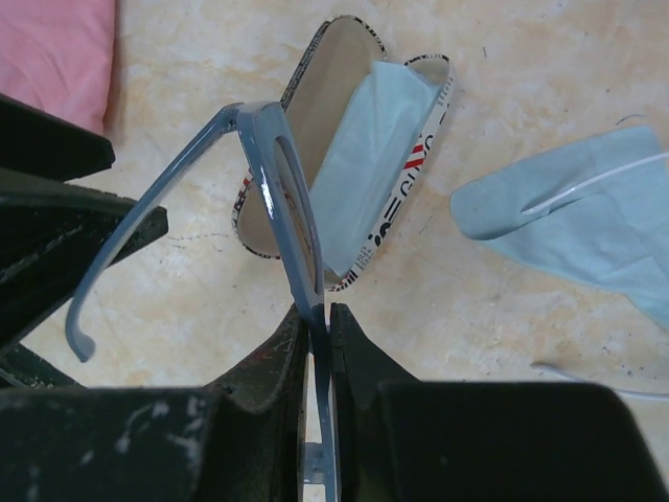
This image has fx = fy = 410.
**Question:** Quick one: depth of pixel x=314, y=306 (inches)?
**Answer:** Somewhere near 4.7 inches.

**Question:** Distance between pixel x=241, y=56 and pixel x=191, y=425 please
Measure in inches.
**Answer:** About 12.6 inches apart.

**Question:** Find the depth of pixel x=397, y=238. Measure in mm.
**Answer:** That's 285 millimetres.

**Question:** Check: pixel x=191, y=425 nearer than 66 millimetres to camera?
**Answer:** Yep.

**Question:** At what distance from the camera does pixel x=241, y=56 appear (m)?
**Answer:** 0.302 metres from the camera.

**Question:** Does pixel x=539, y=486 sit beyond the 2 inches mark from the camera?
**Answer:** Nope.

